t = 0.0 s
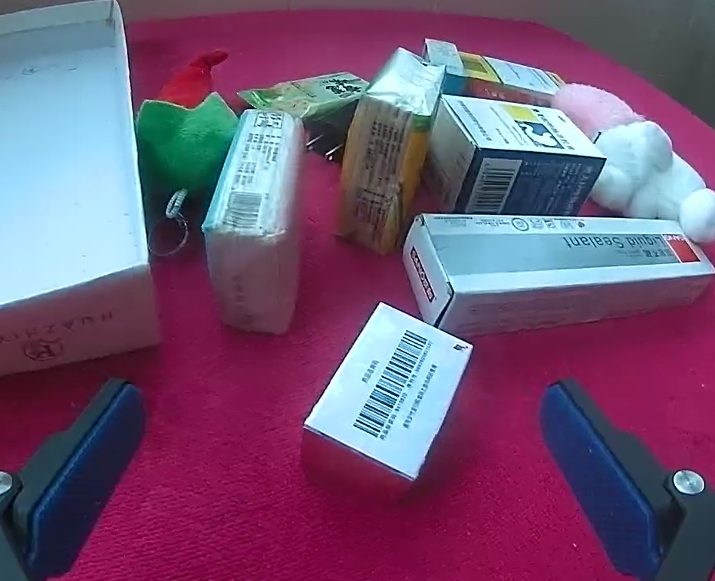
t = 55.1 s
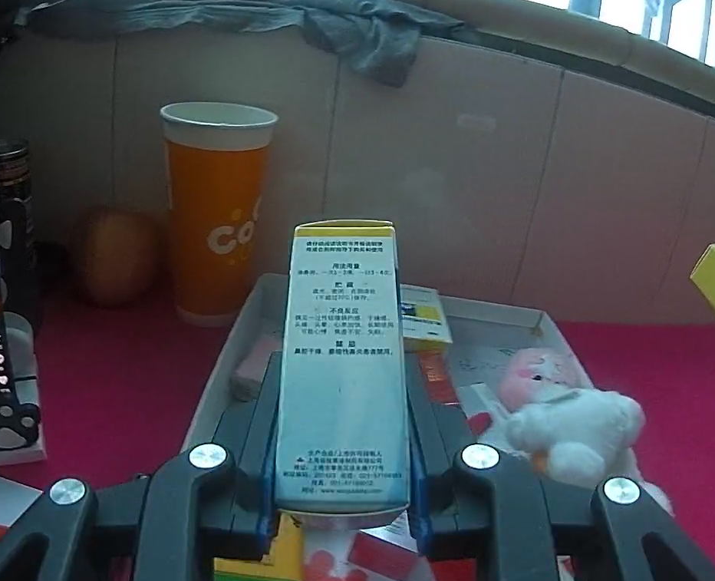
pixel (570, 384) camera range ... 30.5 cm.
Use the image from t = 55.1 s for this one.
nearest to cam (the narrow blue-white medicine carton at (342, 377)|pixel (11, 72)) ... The narrow blue-white medicine carton at (342, 377).
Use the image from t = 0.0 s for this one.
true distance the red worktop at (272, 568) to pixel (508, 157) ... 18.8 cm.
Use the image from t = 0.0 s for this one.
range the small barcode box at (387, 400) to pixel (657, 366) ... 15.0 cm.
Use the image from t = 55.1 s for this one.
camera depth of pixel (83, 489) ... 6.7 cm.
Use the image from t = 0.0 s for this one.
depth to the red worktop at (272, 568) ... 11.8 cm.
